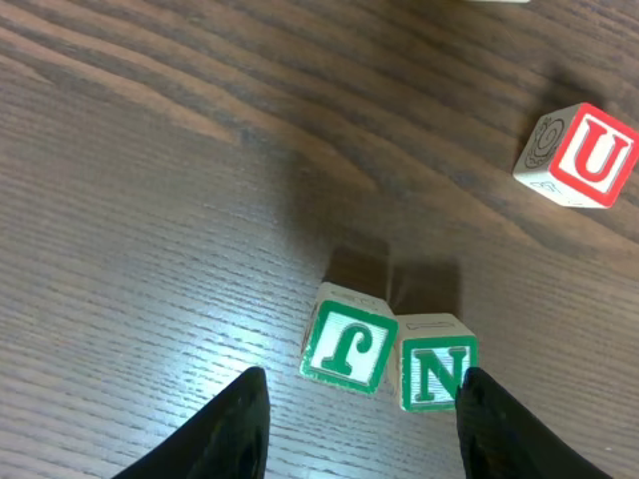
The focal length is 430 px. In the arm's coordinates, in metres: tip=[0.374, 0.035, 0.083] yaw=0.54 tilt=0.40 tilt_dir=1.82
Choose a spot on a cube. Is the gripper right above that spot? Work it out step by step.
Cube: pixel (352, 327)
Going straight down, the gripper lands at: (335, 321)
Error right in the picture ≈ 0.006 m
Error up in the picture ≈ -0.002 m
Picture right, in the arm's axes = (cos(yaw), sin(yaw)) = (cos(0.54), sin(0.54)) = (0.858, 0.514)
Picture up, in the arm's axes = (-sin(yaw), cos(yaw)) = (-0.514, 0.858)
Move = error right × picture right + error up × picture up = 0.006 × (0.858, 0.514) + (-0.002) × (-0.514, 0.858) = (0.006, 0.001) m
Goal = tip + move = (0.374, 0.035) + (0.006, 0.001) = (0.380, 0.036) m
Length of the move = √(0.006² + 0.001²) = 0.006 m
Lined up (within 0.02 m)? 0.006 < 0.02, so yes
